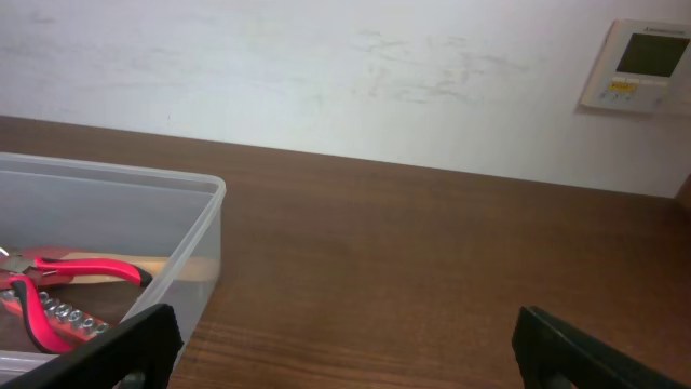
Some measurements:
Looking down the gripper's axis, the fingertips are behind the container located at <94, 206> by 21 cm.
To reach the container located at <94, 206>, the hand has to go left.
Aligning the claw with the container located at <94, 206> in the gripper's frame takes 23 cm to the left and 7 cm down.
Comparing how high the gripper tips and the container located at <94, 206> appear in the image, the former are lower.
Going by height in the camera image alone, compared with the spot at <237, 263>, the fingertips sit lower.
